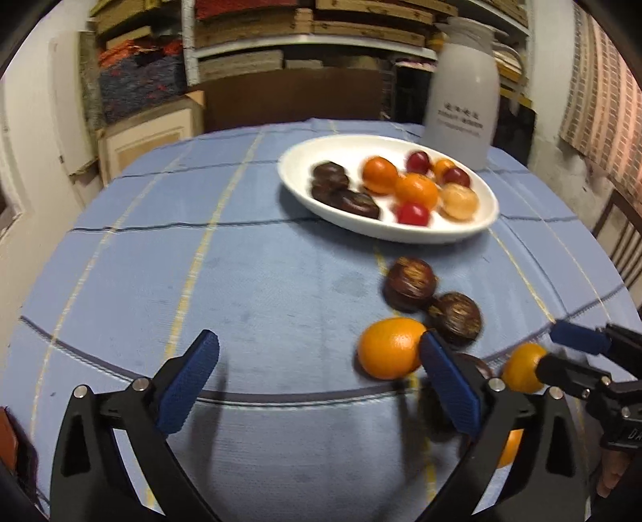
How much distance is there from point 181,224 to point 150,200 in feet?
0.366

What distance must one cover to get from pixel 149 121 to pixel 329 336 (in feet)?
4.152

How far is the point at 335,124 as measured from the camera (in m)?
0.514

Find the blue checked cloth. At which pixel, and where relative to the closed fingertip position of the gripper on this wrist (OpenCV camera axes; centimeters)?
(261, 280), offset (-4.3, -2.2, 5.6)

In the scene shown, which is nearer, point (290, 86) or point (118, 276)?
point (118, 276)

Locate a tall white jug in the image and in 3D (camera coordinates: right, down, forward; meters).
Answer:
(461,95), at (0.239, -0.280, 0.287)

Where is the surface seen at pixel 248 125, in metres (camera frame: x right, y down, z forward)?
(-0.314, -0.629, 0.966)

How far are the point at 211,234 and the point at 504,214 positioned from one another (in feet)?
1.214

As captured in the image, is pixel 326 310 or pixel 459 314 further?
pixel 326 310

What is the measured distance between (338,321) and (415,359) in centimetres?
6.0

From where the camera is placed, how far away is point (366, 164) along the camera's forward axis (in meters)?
0.246

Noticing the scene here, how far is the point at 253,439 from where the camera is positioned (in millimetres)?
106

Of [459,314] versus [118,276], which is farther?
[118,276]

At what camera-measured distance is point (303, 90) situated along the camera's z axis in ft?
2.935

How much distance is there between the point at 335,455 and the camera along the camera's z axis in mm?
101

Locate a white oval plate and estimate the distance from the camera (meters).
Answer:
[474,231], 0.177 meters

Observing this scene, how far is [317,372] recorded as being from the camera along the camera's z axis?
0.447 ft

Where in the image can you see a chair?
(622,241)

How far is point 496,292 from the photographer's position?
0.573 feet

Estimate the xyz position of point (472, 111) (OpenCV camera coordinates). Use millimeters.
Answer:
(260, -256, 292)

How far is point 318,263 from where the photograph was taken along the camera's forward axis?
0.199m
